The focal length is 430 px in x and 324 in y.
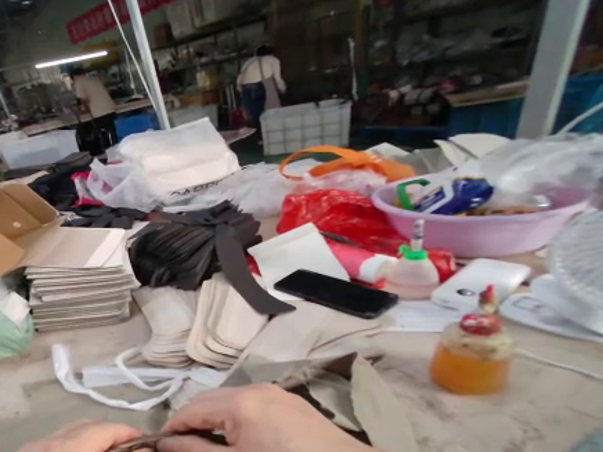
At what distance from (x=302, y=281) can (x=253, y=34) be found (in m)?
6.44

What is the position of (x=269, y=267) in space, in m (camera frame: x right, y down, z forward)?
(-0.056, 0.101, 0.843)

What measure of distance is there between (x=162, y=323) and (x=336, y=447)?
426mm

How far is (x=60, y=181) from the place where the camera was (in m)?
1.39

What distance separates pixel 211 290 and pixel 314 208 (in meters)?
0.28

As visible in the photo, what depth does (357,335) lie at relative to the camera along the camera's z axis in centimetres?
62.7

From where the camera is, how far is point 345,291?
736 millimetres

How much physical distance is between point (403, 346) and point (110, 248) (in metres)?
0.48

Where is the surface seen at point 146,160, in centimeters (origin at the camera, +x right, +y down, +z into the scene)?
(-40.5, -24.5, 115.9)

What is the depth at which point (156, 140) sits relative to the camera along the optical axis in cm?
119.3

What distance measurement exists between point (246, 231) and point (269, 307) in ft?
0.76

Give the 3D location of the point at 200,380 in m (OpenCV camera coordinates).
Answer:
(-0.115, 0.259, 0.519)

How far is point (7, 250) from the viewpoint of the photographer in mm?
568

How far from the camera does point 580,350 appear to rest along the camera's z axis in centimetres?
64.1

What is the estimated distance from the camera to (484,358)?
0.51 metres

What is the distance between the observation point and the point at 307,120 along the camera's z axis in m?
4.54

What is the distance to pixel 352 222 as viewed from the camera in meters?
0.89

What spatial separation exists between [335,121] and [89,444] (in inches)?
173.55
